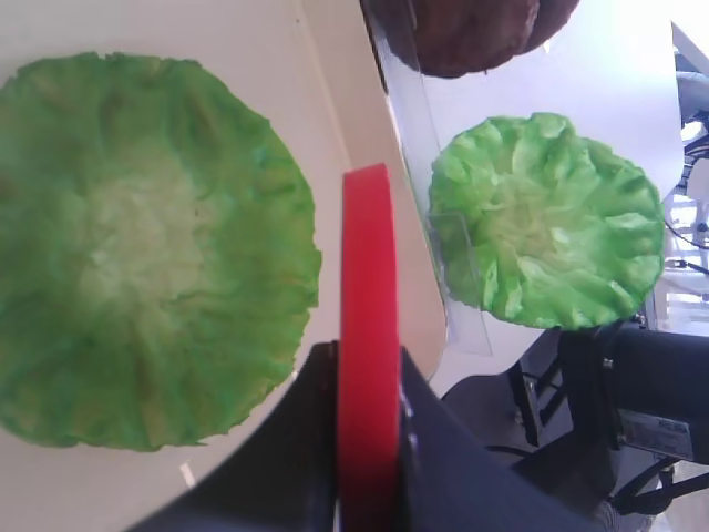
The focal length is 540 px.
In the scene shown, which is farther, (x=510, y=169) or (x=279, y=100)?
(x=510, y=169)

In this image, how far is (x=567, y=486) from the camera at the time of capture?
42.1cm

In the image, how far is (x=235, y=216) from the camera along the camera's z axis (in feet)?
0.606

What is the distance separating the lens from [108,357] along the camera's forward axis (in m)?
0.157

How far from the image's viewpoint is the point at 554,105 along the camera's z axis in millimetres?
388

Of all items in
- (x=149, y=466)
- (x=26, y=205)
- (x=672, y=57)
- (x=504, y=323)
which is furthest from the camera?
(x=672, y=57)

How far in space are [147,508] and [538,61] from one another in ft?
1.127

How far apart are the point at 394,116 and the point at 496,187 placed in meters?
0.068

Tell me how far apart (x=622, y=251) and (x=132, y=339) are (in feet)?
0.691

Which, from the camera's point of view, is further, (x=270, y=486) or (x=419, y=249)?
(x=419, y=249)

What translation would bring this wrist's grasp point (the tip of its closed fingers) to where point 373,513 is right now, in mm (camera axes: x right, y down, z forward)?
(2, 12, -41)

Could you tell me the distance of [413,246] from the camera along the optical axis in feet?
0.832

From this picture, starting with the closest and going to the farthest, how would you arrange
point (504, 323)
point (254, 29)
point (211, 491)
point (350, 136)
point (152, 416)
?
1. point (211, 491)
2. point (152, 416)
3. point (254, 29)
4. point (350, 136)
5. point (504, 323)

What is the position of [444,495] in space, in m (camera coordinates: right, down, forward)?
(0.010, 0.030, 0.065)

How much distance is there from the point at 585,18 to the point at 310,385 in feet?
1.364

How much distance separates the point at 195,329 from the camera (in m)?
0.175

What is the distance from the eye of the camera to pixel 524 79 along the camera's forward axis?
1.183 feet

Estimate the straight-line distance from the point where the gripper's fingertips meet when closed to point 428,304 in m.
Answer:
0.147

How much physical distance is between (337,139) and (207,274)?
0.094 m

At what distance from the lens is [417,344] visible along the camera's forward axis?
0.269 m

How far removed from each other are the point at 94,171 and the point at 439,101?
197 millimetres

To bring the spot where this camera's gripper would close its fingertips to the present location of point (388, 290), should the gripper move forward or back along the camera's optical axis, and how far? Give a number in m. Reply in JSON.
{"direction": "back", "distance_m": 0.037}

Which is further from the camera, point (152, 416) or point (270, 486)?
point (152, 416)

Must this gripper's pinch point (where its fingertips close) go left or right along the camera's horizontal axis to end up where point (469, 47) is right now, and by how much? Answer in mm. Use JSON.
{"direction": "right", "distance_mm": 44}

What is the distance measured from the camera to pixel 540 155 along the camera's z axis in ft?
0.834

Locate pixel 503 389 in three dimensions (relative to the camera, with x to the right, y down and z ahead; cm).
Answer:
(45.9, 45.8, 169.5)

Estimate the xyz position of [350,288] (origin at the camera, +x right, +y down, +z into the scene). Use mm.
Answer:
(-1, 7, 84)
